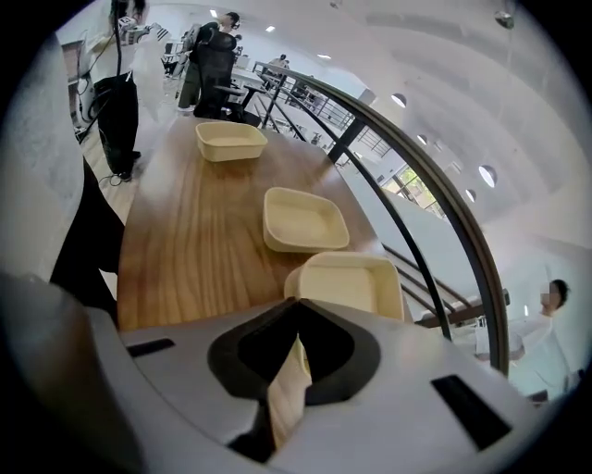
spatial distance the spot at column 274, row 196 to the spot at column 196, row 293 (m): 0.21
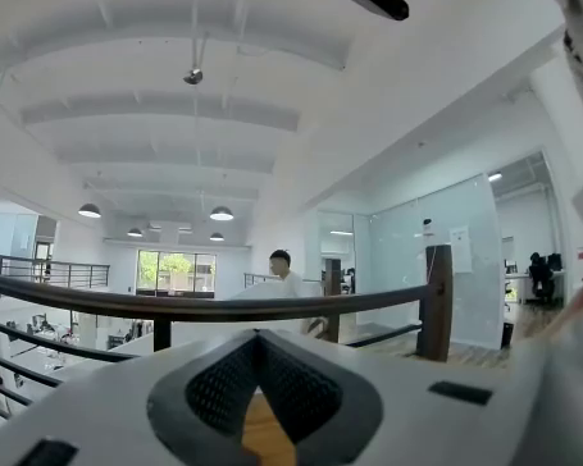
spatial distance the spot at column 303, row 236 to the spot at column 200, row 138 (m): 3.12
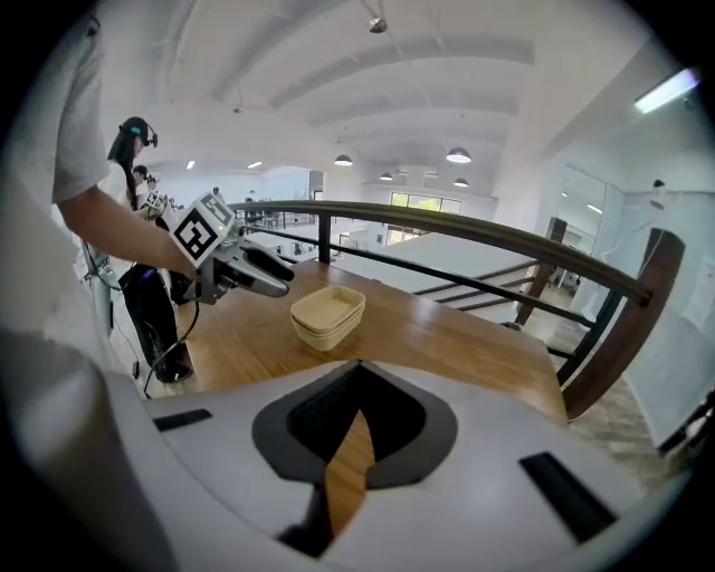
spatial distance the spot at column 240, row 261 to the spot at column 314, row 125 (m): 6.62
